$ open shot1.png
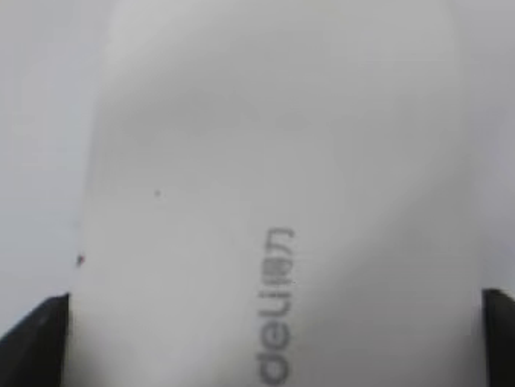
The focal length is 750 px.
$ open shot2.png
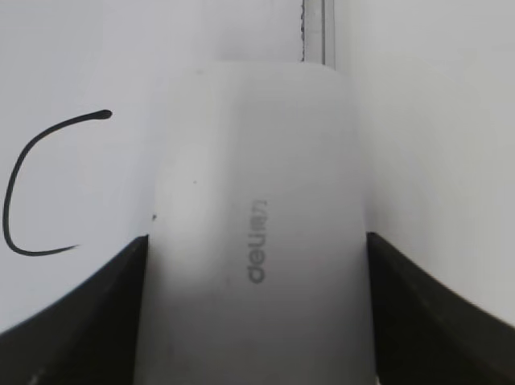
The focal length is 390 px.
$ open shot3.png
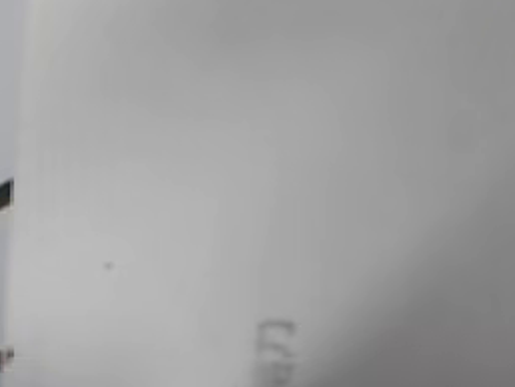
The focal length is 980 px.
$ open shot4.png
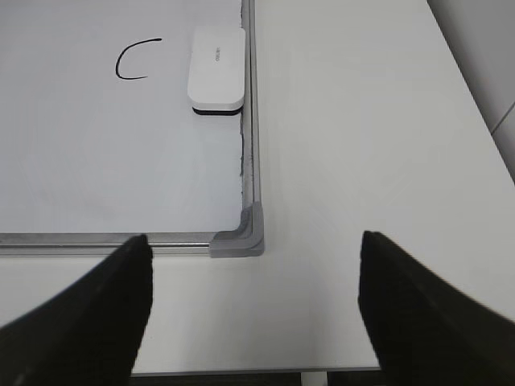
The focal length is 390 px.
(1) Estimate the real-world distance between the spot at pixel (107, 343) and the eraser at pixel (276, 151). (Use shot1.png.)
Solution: 3.8cm.
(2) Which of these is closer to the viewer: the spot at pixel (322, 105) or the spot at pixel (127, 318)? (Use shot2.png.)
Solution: The spot at pixel (127, 318).
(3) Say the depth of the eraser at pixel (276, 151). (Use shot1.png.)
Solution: 11.6cm.
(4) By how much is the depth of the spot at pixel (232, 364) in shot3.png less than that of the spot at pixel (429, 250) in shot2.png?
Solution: 9.7cm.
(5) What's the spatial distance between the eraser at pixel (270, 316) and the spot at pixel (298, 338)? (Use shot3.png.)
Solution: 0.4cm.
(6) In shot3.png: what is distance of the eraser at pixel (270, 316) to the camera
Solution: 10.4cm.
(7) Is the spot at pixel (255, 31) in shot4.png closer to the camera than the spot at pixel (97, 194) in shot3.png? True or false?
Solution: False.
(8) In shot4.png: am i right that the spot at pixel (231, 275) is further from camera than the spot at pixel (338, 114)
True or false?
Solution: False.
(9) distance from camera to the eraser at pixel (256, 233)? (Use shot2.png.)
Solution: 10.5cm.
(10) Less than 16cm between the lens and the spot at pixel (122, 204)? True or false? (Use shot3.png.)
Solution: True.
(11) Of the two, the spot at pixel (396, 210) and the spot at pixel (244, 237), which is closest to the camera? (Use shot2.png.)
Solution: The spot at pixel (244, 237).
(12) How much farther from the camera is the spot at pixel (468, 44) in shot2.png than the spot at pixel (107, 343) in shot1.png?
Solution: 12.1cm.
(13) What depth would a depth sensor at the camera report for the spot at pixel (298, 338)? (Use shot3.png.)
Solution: 10.3cm.
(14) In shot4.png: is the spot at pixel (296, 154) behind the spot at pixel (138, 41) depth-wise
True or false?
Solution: False.
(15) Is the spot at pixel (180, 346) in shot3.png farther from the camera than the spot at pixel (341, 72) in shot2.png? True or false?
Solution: False.
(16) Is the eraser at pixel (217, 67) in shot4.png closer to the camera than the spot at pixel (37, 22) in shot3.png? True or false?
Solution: False.
